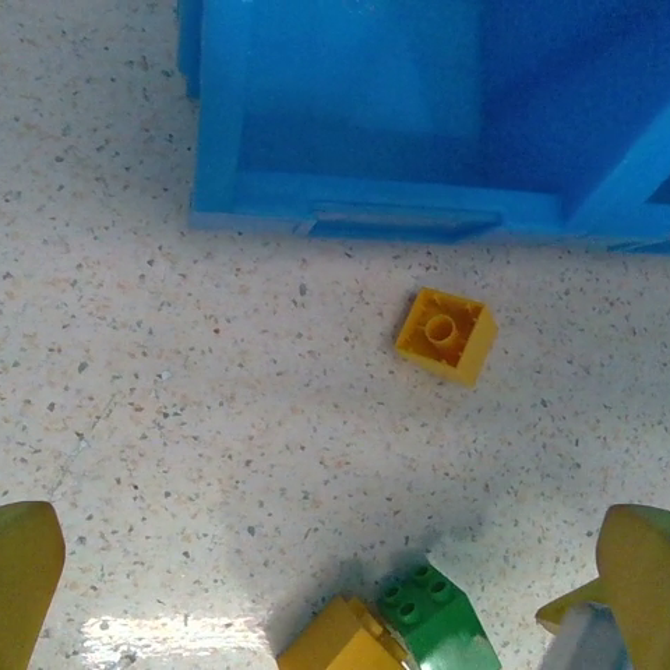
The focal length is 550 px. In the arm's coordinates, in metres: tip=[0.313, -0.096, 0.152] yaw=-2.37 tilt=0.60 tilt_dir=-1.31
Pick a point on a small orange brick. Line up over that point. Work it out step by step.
Small orange brick: pixel (445, 335)
Where the gripper would land: (220, 430)
Error right in the image ≈ 0.097 m
Error up in the image ≈ 0.040 m
Image right, in the arm's axes = (cos(yaw), sin(yaw)) = (cos(-2.37), sin(-2.37)) = (-0.717, -0.697)
Image up, in the arm's axes = (-sin(yaw), cos(yaw)) = (0.697, -0.717)
Move = error right * image right + error up * image up = 0.097 * (-0.717, -0.697) + 0.040 * (0.697, -0.717) = (-0.042, -0.096) m
New position = tip + move = (0.313, -0.096) + (-0.042, -0.096) = (0.271, -0.192) m
Length of the move = sqrt((-0.042)^2 + (-0.096)^2) = 0.105 m
Lined up already (within 0.02 m)? 0.105 >= 0.02, so no
